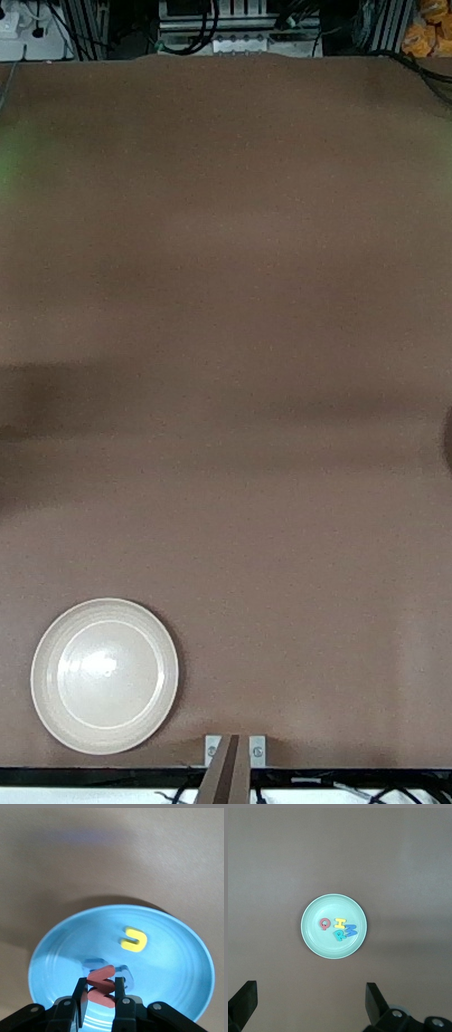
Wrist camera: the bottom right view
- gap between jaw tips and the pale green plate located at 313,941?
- 42.1 cm.
